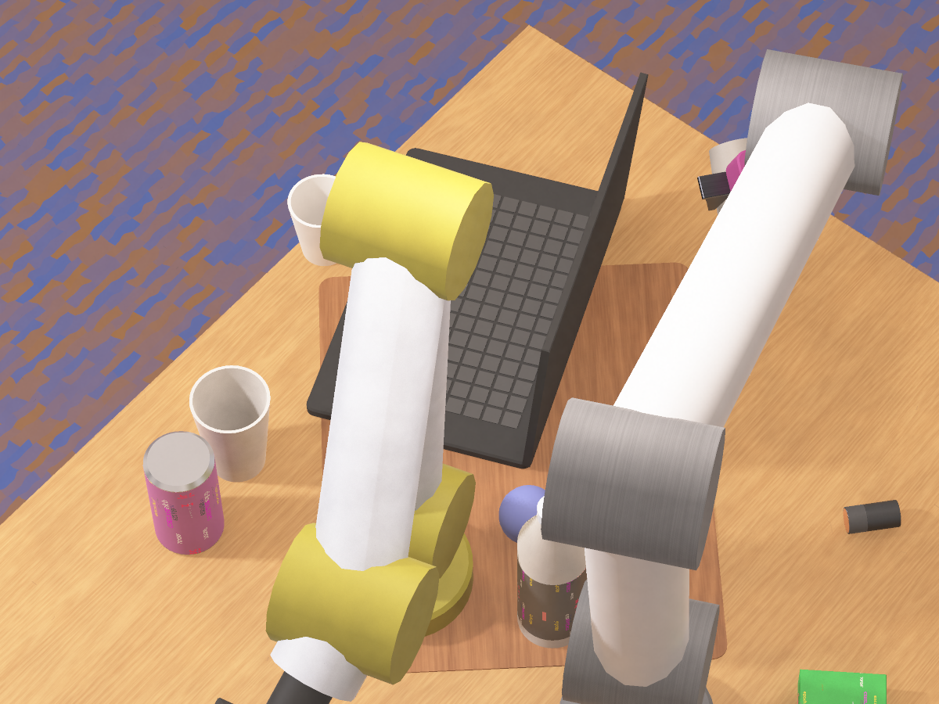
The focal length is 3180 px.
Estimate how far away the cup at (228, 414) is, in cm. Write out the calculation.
Actual size ≈ 11.4 cm
Endpoints: (223, 478), (232, 365)
Apparent size = √((232 − 223)² + (478 − 365)²) = 113 px
Depth = focal length × actual size ÷ apparent size = 3180 × 11.4 ÷ 113 = 320.8 cm
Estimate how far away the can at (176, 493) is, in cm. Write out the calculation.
Actual size ≈ 6.5 cm
Endpoints: (149, 498), (218, 487)
Apparent size = √((218 − 149)² + (498 − 487)²) = 70 px
Depth = focal length × actual size ÷ apparent size = 3180 × 6.5 ÷ 70 = 295.3 cm
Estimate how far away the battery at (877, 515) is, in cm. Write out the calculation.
Actual size ≈ 5.4 cm
Endpoints: (843, 520), (900, 512)
Apparent size = √((900 − 843)² + (520 − 512)²) = 58 px
Depth = focal length × actual size ÷ apparent size = 3180 × 5.4 ÷ 58 = 296.1 cm
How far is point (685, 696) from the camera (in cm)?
271.0
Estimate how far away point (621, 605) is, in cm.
251.3
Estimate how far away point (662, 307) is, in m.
3.153
